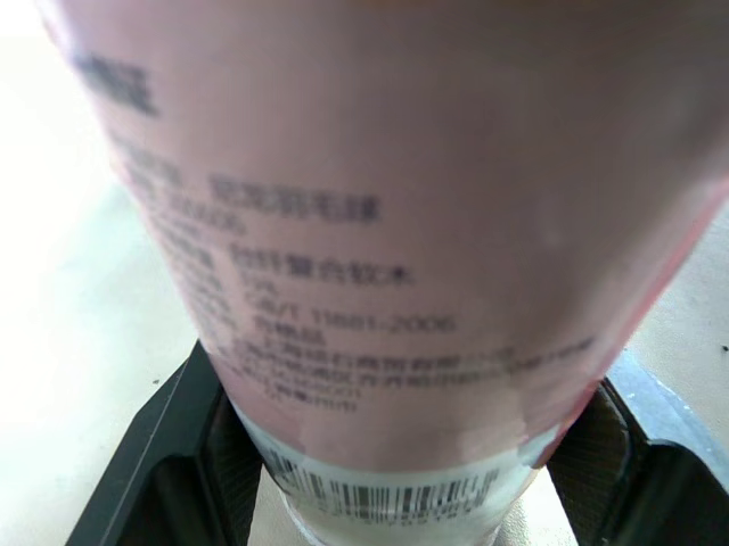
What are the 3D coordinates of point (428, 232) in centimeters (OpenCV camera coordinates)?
(0.5, -0.3, 3.9)

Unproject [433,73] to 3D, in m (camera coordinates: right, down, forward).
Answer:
(0.005, -0.015, 0.033)

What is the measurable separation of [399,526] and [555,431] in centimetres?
2.6

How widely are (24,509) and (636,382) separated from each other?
0.122 meters

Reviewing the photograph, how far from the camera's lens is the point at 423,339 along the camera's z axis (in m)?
0.047

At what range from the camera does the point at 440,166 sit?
0.119ft

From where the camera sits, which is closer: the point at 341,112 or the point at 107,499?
the point at 341,112

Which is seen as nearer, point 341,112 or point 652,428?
point 341,112

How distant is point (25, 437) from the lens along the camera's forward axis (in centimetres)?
10.5

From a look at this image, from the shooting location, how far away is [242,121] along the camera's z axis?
0.119 feet

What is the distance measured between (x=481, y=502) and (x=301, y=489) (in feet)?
0.084

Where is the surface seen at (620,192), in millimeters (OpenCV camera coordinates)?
(23, -7, 40)

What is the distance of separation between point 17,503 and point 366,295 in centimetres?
10.4

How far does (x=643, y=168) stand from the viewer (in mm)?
39

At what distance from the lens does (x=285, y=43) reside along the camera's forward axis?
0.107 feet

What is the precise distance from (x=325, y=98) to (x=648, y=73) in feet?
0.083

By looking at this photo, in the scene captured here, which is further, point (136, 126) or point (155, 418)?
point (155, 418)

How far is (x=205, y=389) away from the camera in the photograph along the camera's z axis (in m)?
0.065

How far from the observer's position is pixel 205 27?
0.112ft

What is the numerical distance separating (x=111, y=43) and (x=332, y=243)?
2.5cm

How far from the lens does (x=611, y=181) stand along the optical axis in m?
0.039
